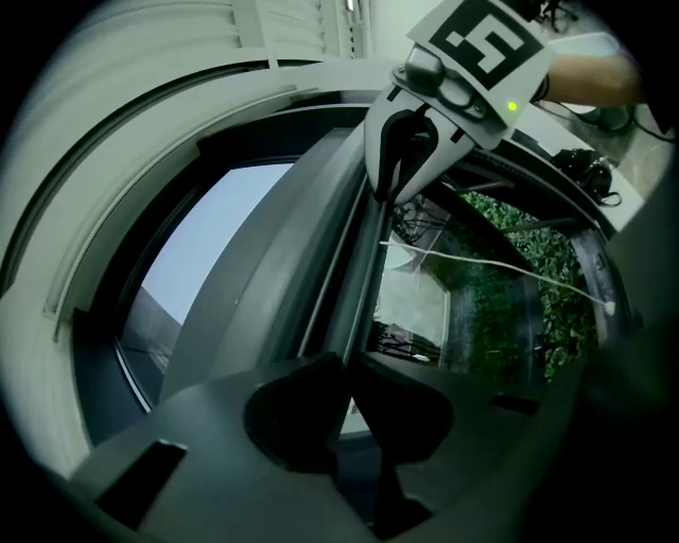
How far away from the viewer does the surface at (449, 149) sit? About 9.8 cm
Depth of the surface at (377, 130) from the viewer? About 11.6 cm
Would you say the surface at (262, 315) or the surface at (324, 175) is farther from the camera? The surface at (324, 175)
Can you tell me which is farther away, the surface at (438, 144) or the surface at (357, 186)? The surface at (357, 186)
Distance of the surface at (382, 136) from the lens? About 11.7 cm
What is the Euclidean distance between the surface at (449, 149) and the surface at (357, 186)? About 9.0 cm
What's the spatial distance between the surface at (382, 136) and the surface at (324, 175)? About 6.8 cm
